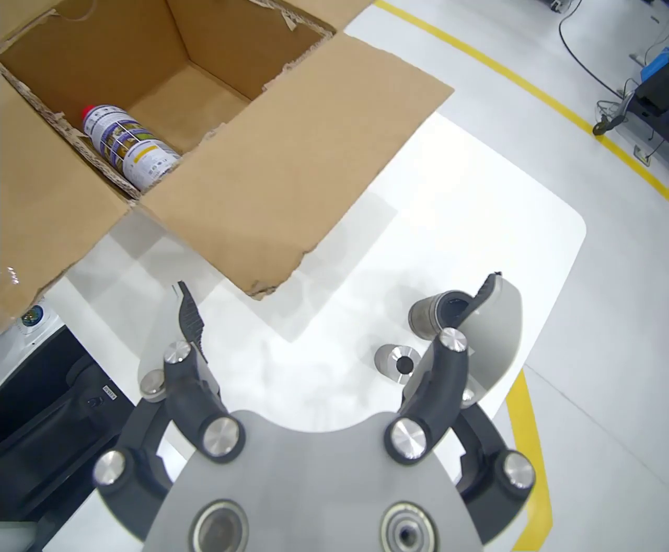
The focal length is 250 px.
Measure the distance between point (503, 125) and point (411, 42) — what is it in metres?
0.762

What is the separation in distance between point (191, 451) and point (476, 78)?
1990 millimetres

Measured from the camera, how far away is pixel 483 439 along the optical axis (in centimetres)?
7.1

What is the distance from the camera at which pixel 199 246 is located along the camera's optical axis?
0.498ft

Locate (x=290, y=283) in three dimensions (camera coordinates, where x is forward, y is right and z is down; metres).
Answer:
(0.320, -0.042, 0.021)

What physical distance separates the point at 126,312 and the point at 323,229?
0.298 meters

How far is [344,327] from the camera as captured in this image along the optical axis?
30.8 cm

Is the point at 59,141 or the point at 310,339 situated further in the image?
the point at 310,339

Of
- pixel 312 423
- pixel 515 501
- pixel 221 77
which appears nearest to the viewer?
pixel 515 501

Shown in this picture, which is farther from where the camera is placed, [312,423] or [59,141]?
[312,423]

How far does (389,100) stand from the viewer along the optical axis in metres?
0.185

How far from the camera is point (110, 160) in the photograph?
0.974 feet

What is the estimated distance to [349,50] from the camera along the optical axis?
0.207 meters

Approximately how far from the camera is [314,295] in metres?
0.317

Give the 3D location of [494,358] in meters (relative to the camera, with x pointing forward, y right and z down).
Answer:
(0.073, 0.053, 0.028)

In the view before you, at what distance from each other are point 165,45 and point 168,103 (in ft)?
0.287

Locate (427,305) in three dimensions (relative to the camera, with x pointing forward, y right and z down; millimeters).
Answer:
(266, 112, 41)

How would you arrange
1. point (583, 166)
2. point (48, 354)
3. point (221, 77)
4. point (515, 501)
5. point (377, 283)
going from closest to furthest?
1. point (515, 501)
2. point (377, 283)
3. point (221, 77)
4. point (48, 354)
5. point (583, 166)

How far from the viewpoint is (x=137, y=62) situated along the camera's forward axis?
344 millimetres

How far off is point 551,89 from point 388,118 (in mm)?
2070

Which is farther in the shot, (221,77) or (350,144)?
(221,77)

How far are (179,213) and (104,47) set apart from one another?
1.163 ft

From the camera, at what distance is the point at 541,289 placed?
324 millimetres
